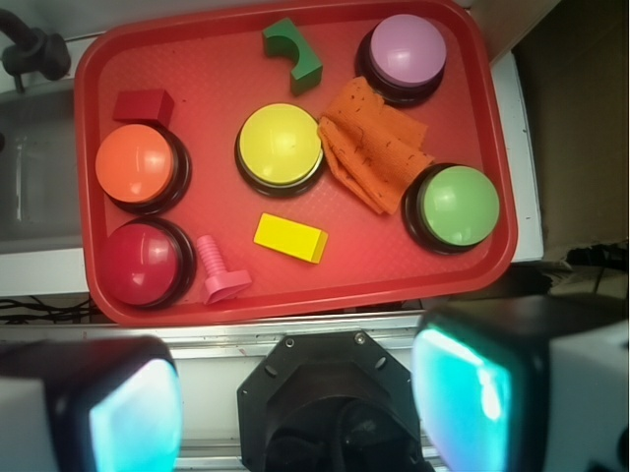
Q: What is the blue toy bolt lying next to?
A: The bolt is pink, beside a red button.
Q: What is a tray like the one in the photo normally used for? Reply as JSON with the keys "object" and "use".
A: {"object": "tray", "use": "holding and carrying things"}
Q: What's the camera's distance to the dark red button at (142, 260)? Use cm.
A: 27.5
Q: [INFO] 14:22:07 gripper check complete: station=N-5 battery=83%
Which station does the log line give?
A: The log line gives the station as N-5.
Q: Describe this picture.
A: A red tray seen from above holds several round coloured buttons, a few toy blocks, a pink toy bolt and an orange cloth, with parts of a gripper at the bottom of the view.
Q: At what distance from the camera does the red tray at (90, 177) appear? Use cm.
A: 29.5
